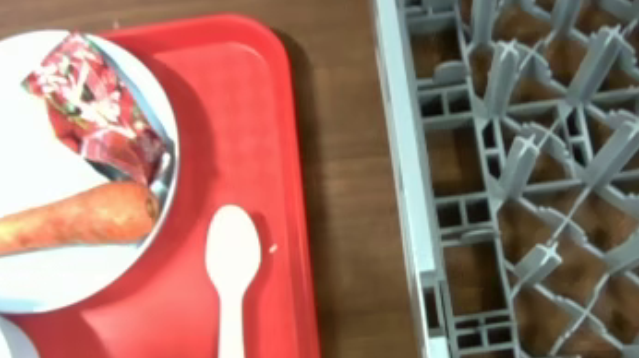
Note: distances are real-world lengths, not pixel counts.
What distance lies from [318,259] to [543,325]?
0.141 meters

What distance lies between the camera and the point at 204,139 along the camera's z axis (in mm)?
411

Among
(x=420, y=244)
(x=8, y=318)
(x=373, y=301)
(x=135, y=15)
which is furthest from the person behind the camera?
(x=135, y=15)

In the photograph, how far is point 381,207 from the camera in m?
0.376

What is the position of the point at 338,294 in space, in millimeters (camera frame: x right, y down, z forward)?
(13, 71, 365)

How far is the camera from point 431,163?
0.377 metres

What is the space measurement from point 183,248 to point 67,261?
2.89 inches

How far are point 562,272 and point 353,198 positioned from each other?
0.445 ft

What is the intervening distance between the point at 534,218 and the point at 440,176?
0.064m

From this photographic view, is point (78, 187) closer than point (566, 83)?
No

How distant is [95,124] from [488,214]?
258 mm

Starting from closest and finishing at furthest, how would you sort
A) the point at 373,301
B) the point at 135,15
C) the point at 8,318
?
the point at 373,301 < the point at 8,318 < the point at 135,15

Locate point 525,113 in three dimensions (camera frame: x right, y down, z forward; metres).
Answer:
(0.127, -0.041, 0.361)

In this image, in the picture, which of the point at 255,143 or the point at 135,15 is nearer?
the point at 255,143

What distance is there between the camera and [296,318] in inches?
14.22

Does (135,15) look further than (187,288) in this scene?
Yes

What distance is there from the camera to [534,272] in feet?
0.923

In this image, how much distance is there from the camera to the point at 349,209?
1.245 feet

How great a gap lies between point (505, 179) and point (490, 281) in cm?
6.4

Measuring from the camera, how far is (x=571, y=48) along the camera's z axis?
373mm

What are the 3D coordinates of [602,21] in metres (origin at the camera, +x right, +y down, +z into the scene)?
(0.185, -0.103, 0.377)

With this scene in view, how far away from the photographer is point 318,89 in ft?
1.340

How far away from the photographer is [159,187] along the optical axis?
1.250ft
